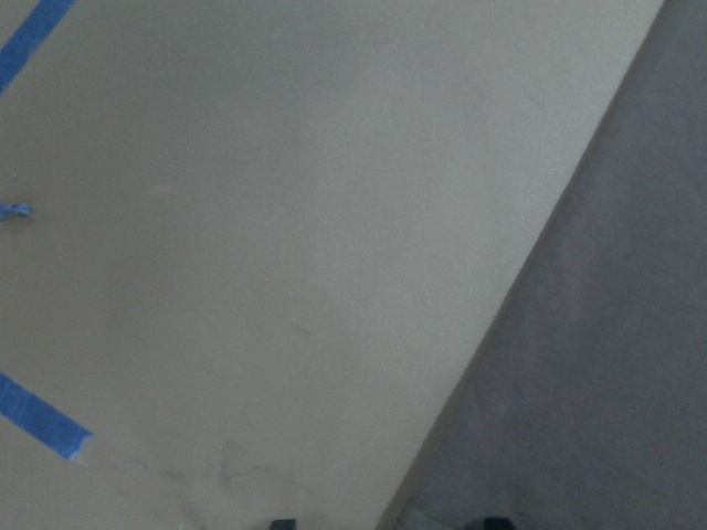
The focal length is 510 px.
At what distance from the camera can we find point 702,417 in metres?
0.158

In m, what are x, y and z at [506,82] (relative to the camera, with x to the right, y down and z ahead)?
(0.051, -0.062, 0.173)

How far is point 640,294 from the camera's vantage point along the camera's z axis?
0.163 m

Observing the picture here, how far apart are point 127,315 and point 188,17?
0.335 ft

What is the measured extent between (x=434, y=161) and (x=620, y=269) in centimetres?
6.9

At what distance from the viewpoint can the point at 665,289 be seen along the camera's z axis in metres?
0.163

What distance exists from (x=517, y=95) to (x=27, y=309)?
172 mm

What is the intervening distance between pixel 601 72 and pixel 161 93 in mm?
148

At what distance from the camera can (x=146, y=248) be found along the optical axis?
163 mm

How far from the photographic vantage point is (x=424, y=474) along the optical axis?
6.07 inches

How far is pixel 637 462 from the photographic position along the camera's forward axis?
156 mm

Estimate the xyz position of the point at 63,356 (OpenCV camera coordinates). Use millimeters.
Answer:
(-89, 27, 158)

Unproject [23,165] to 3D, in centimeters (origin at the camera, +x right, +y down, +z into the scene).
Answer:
(-10.7, -3.3, 16.6)

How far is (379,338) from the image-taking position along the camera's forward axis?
0.524 feet

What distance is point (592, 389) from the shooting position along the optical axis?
15.9 centimetres

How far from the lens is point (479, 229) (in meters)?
0.165

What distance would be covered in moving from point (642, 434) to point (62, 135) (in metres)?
0.207

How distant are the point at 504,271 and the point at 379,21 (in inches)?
3.72

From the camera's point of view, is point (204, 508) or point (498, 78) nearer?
point (204, 508)
